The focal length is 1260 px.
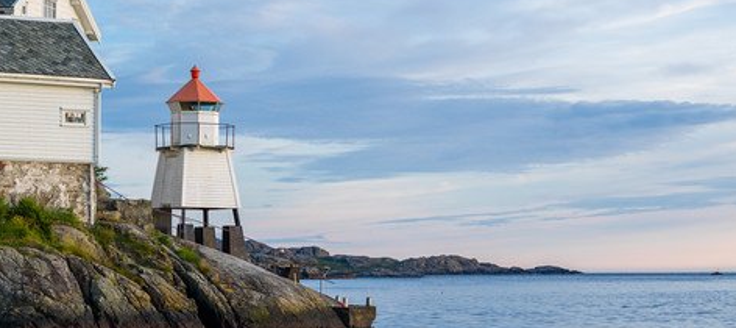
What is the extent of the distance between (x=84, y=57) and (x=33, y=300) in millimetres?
12757

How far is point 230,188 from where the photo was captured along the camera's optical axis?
58063 mm

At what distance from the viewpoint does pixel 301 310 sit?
5049 cm

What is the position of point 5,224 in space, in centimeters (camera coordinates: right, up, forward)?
(-1289, -216, 4600)

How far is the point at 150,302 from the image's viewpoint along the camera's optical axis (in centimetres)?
4582

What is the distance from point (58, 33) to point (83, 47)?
149cm

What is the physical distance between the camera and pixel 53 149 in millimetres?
50281

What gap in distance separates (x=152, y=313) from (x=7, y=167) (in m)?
8.95

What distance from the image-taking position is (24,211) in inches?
1861

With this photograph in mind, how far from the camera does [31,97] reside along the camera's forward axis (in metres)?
50.2

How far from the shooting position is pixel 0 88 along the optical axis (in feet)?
164

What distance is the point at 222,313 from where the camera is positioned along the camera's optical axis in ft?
155

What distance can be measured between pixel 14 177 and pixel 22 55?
16.4 feet

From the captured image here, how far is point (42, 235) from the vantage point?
4629 centimetres

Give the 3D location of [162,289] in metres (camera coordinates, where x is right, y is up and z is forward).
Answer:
(-7.45, -4.60, 46.49)

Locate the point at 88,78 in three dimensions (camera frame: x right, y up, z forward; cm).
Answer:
(-1104, 335, 5098)
